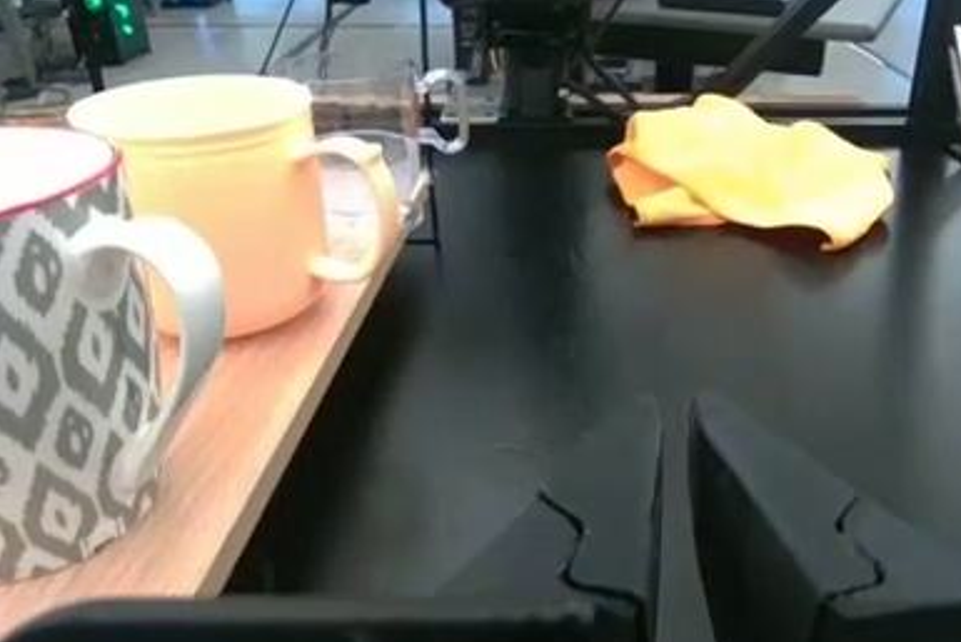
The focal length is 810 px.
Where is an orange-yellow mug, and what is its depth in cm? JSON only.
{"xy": [225, 153], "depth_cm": 27.1}
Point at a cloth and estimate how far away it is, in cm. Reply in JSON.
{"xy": [712, 166], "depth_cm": 57.7}
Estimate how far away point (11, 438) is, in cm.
16.5
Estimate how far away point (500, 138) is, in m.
0.732
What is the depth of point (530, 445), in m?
0.342
